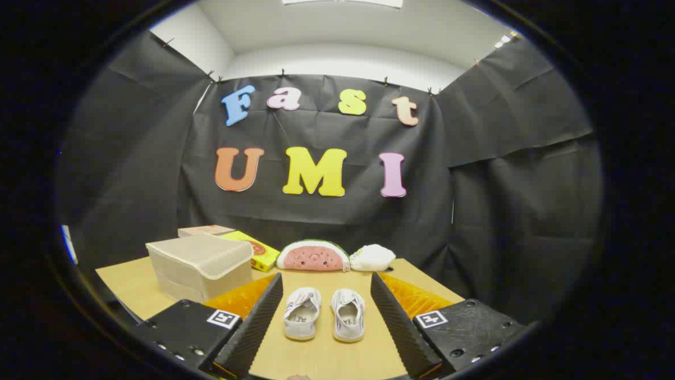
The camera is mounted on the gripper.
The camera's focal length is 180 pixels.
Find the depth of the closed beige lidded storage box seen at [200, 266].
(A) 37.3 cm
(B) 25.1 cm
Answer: B
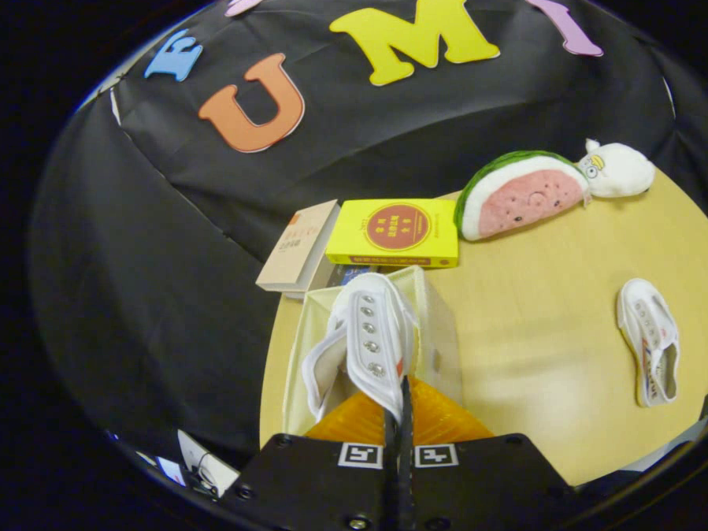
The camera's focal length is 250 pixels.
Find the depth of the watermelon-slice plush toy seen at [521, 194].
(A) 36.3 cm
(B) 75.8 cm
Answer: A
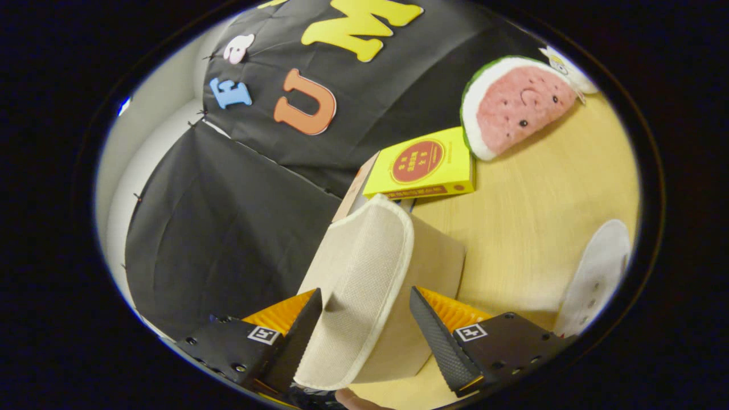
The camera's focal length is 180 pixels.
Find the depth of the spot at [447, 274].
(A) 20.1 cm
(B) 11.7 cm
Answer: A
